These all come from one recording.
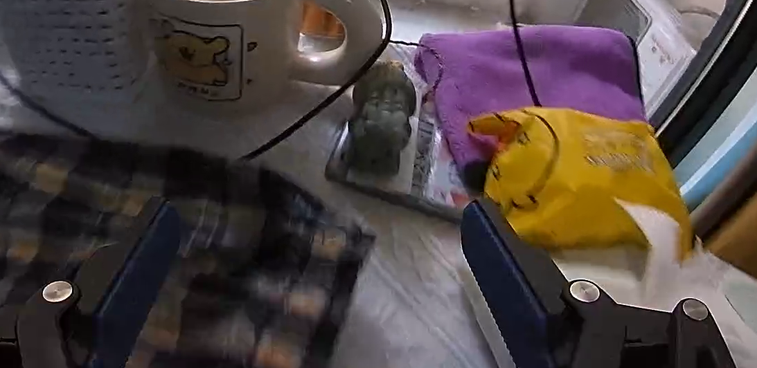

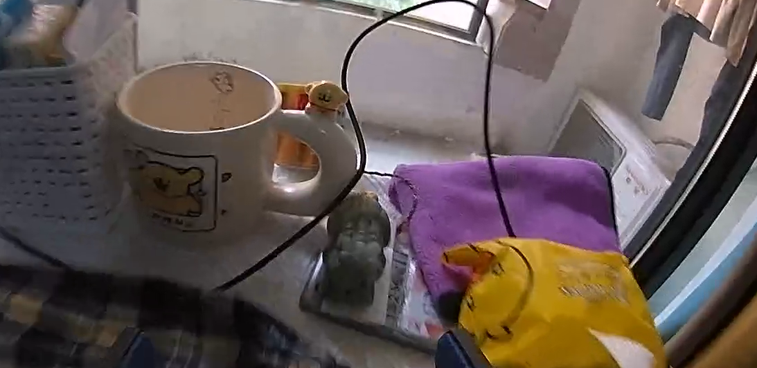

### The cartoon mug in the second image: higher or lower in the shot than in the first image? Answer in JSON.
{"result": "lower"}

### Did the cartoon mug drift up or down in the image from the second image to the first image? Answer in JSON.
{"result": "up"}

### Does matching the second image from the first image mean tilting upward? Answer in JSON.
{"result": "yes"}

